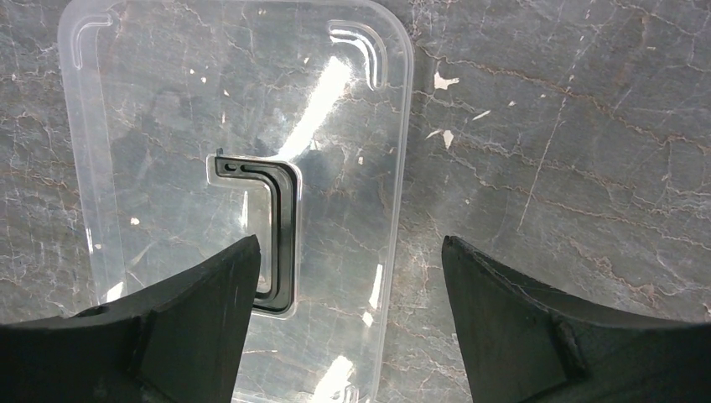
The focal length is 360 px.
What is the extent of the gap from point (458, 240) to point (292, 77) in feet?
0.35

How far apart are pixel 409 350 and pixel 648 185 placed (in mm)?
139

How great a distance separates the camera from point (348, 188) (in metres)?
0.18

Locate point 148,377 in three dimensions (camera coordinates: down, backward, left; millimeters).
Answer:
(33, -69, 39)

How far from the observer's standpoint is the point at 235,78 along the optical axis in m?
0.18

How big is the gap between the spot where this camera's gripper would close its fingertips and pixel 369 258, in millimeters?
45

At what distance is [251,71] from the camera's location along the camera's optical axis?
17.7 cm

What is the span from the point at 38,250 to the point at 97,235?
54 millimetres

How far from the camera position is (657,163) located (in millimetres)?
151

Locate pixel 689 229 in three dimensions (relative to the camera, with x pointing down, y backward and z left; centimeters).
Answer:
(1.2, -15.6, -14.6)

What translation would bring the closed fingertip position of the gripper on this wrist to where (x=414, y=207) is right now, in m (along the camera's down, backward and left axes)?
(-0.014, -0.029, -0.032)

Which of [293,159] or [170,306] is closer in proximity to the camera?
[170,306]

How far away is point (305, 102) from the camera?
17.6cm

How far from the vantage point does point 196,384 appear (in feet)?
0.29

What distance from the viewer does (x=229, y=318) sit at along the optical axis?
11.1 centimetres

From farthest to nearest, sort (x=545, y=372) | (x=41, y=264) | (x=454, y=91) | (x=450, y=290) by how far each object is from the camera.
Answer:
(x=41, y=264), (x=454, y=91), (x=450, y=290), (x=545, y=372)

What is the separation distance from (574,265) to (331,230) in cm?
11.9

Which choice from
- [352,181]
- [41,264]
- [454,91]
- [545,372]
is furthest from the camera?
[41,264]

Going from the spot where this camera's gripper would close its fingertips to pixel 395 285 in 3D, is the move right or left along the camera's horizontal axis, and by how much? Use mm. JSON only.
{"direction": "right", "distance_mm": 24}

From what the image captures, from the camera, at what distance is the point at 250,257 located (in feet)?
0.44

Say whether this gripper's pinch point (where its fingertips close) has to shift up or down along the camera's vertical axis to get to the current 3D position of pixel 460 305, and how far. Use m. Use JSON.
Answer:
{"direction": "down", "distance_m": 0.018}

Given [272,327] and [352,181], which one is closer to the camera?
[352,181]

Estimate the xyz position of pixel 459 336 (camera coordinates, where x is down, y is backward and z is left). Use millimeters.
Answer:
(46, -125, -37)

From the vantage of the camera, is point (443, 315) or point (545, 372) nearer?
point (545, 372)

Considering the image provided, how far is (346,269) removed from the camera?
19.6 centimetres

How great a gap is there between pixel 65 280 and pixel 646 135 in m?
0.34
